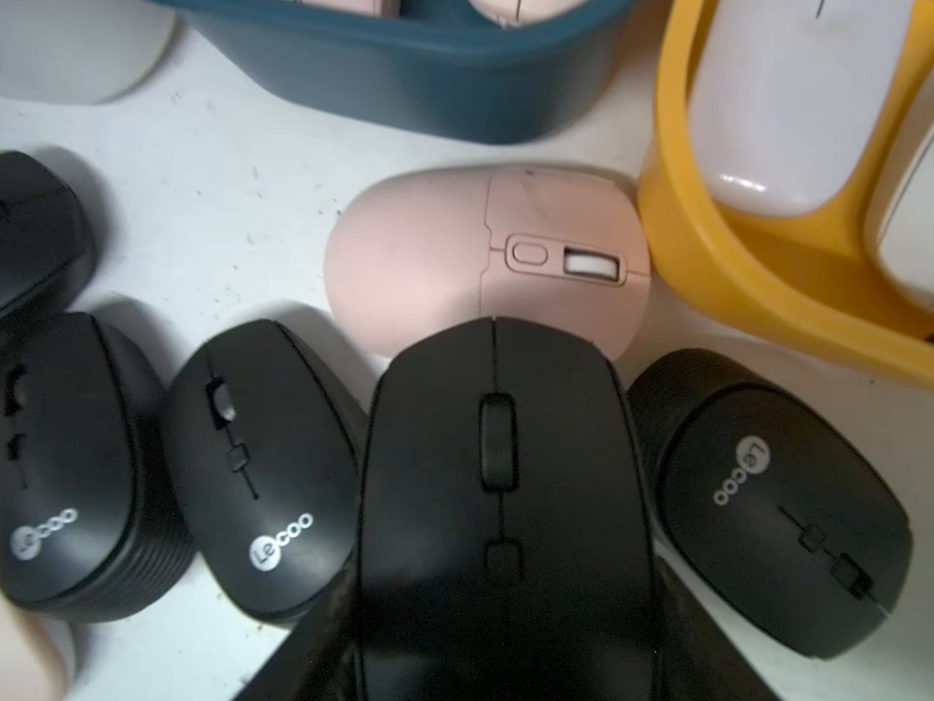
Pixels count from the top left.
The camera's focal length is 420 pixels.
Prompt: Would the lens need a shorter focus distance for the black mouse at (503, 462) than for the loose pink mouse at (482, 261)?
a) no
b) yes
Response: b) yes

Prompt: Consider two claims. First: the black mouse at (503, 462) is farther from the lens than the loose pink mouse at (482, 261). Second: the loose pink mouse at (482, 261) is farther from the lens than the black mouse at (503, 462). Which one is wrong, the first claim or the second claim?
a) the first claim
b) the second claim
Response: a) the first claim

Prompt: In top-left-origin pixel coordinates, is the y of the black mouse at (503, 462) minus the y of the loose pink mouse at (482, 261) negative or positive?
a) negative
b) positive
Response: b) positive

